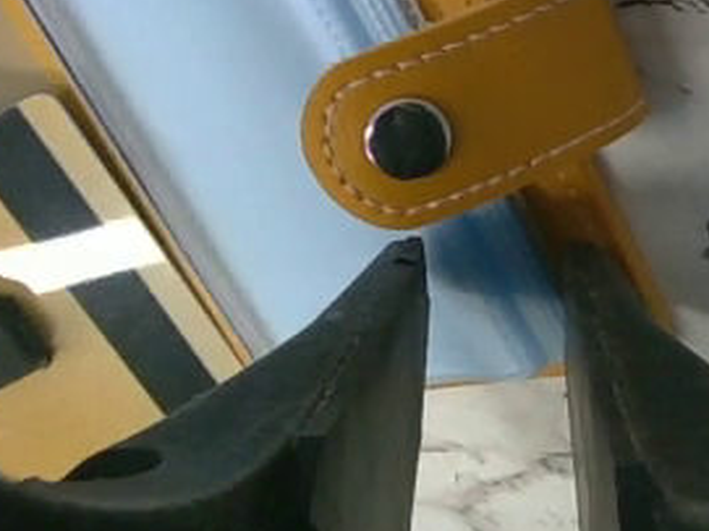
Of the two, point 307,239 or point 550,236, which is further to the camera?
point 307,239

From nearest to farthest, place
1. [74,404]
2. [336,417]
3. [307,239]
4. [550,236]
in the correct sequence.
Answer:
[336,417], [550,236], [307,239], [74,404]

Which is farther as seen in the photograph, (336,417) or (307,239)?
(307,239)

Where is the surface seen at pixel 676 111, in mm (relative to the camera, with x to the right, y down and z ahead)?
(41, -20, 127)

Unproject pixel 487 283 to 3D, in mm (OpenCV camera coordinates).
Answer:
(19, 3, 150)

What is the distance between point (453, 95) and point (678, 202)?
0.042m

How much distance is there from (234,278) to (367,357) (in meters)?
0.079

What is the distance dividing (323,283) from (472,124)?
66 mm

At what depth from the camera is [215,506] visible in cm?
6.7

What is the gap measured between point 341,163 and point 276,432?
37mm

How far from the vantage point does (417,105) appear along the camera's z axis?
111 millimetres

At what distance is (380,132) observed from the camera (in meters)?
0.112

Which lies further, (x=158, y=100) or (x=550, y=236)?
(x=158, y=100)

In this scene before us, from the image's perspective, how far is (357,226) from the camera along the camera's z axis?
0.526 feet

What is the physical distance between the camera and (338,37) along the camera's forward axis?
139 mm

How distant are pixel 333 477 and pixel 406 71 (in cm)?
4.2

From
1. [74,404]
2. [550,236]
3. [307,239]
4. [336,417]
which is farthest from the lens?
[74,404]

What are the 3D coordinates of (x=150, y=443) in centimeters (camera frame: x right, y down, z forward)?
(-1.5, 1.4, 8.6)

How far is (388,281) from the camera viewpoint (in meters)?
0.132

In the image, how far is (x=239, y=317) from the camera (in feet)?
0.641

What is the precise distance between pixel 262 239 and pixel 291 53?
0.129 feet

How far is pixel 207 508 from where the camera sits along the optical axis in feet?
0.213

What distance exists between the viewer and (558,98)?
0.113 meters
